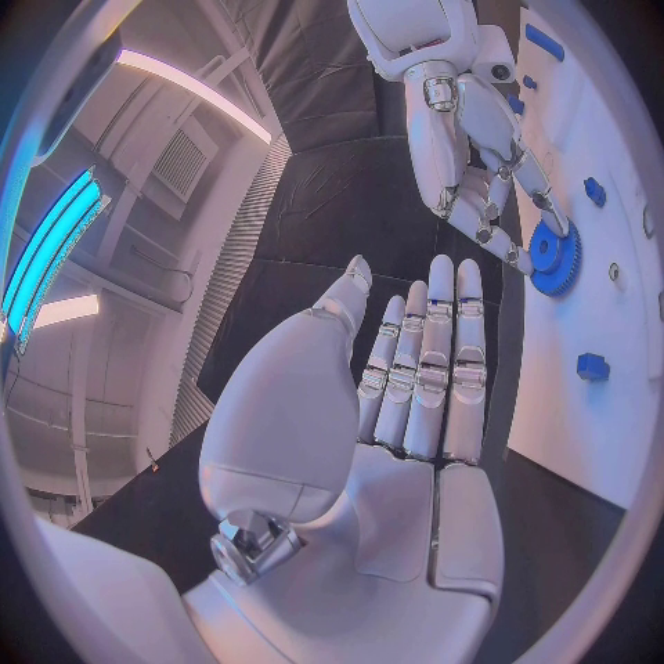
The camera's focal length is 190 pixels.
What is the depth value of the spot at pixel (202, 195)?
The depth is 1.40 m.
what depth is the spot at pixel (183, 192) at
It's roughly 1.28 m from the lens.
Estimate the camera's range to the spot at pixel (353, 233).
Maybe 0.85 m.
How far off is the spot at pixel (230, 219) from whoever took this picture?
Maybe 1.45 m.
What depth does the camera see the spot at pixel (238, 354) at?
Estimated at 0.94 m.
The spot at pixel (198, 385) closer than 0.48 m to the lens? Reply YES or NO.
NO.
